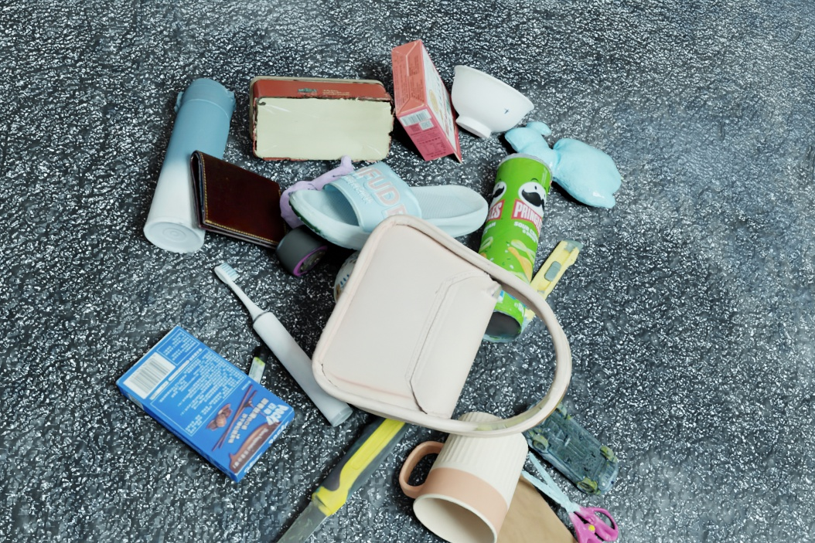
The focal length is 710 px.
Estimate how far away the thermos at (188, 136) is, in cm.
82.2
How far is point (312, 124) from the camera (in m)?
0.820
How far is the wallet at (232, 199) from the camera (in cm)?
79.6
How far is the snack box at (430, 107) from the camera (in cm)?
92.1
